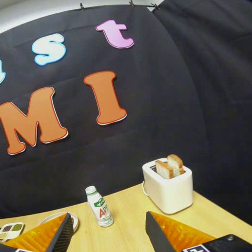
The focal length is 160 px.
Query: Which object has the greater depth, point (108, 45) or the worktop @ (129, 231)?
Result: Point (108, 45)
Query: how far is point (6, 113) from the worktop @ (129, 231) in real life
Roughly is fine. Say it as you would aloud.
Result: Eighty-six centimetres
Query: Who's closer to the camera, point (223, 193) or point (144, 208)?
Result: Point (144, 208)
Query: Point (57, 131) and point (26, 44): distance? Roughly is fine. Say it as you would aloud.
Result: Sixty-six centimetres
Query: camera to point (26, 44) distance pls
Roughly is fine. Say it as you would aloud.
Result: Sixty-eight centimetres
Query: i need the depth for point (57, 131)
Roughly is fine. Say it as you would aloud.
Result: Seventy-five centimetres
